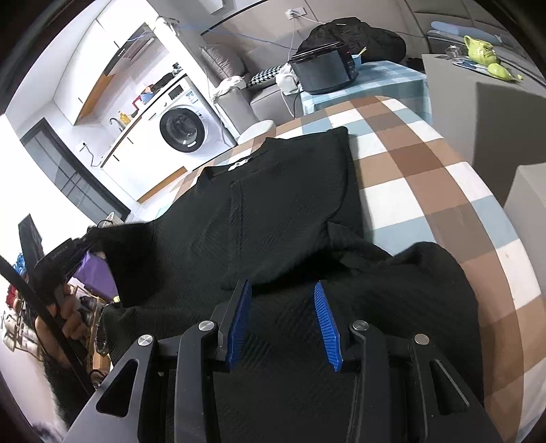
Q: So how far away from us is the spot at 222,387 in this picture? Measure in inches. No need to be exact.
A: 7
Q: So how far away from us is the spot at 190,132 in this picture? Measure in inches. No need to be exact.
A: 74
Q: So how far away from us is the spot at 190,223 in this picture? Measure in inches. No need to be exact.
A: 16
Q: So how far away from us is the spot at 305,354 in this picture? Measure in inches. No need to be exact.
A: 7
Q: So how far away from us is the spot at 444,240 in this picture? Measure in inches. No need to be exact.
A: 7
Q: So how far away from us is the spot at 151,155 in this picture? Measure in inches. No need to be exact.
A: 86
